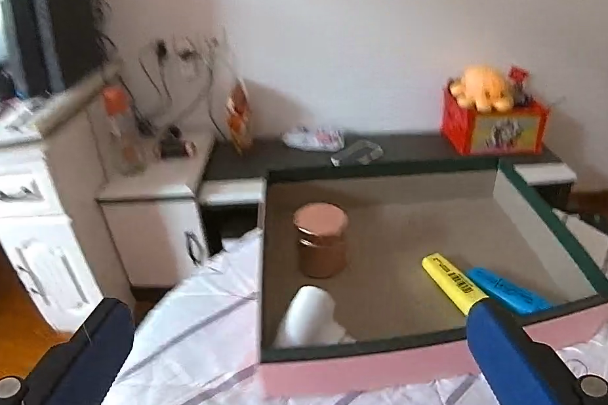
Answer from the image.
- To get to the white bottle at (309, 315), must the yellow highlighter at (451, 281) move right or left in the picture?
- left
- Quick one: in the image, is the open pink box at (359, 366) down or up from the copper jar at (320, 240)?
- down
- How must the white bottle at (309, 315) translate in the camera frame (left/right, up/down, forward/back) to arrive where the copper jar at (320, 240) is? [mm]
- right 11 millimetres, up 40 millimetres, forward 76 millimetres
- Horizontally in the image, is the copper jar at (320, 240) on the left or the right of the blue highlighter at (508, 290)?
- left
- Compared with 20 millimetres, is the copper jar at (320, 240) wider? (Y/N)
- Y
- Can you tell me if the yellow highlighter at (451, 281) is right or left of the open pink box at (359, 366) in this shot?
- right
- Which way, up or down in the image, would the open pink box at (359, 366) have to slide to end up at the blue highlighter at (508, 290)?
- up
